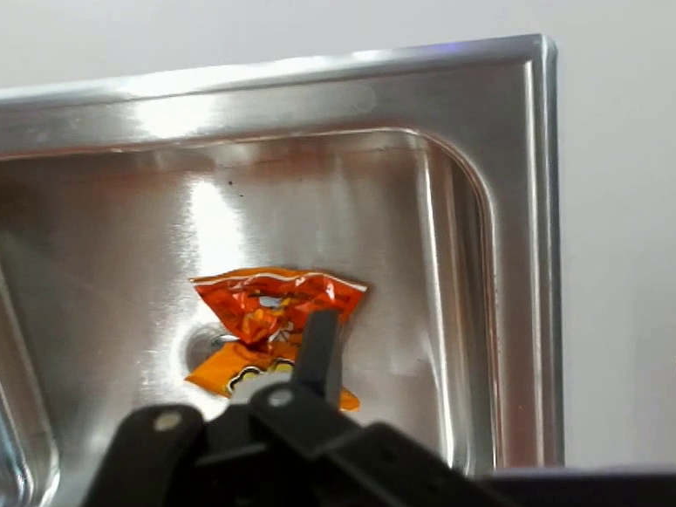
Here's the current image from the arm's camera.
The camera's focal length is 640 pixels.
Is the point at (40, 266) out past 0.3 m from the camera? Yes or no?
yes

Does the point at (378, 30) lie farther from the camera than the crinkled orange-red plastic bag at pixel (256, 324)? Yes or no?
no

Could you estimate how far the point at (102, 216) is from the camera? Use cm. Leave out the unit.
47.8

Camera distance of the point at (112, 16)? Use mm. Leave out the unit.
325

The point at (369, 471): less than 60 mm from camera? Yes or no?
no

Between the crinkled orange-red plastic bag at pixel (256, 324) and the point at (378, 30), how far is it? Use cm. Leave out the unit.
21.4

